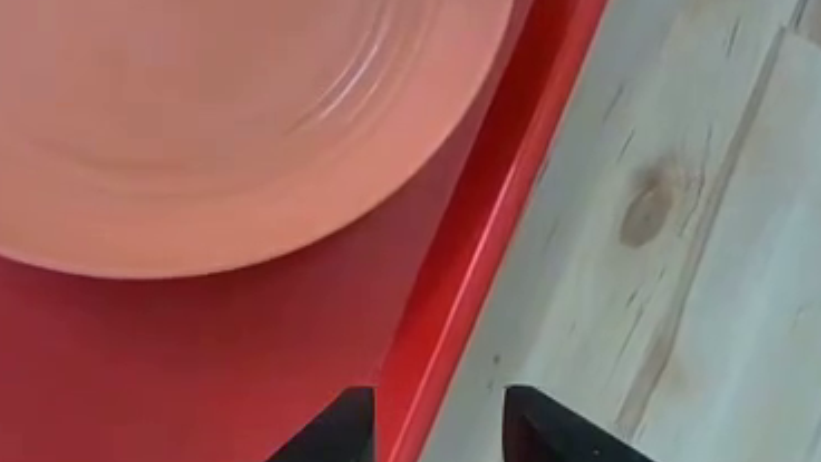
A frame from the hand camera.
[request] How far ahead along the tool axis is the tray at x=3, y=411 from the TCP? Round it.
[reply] Something like 13 cm.
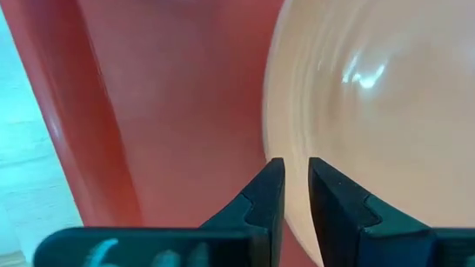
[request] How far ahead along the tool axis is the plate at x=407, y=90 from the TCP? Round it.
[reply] Something like 6 cm.
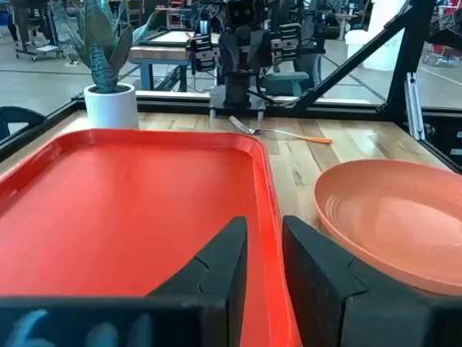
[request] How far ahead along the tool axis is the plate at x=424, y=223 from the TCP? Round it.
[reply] Something like 26 cm.
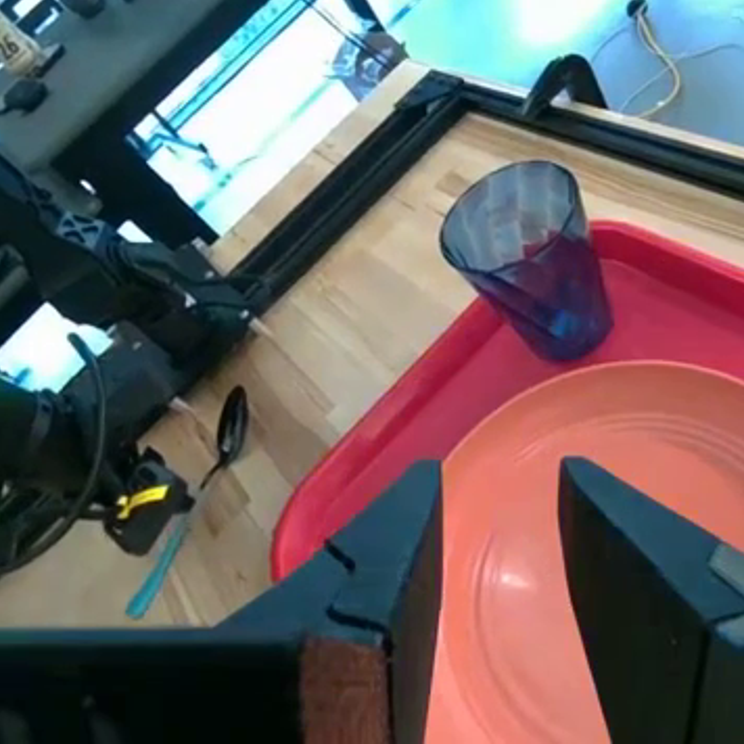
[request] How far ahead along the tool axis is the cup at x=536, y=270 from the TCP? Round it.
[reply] Something like 29 cm.
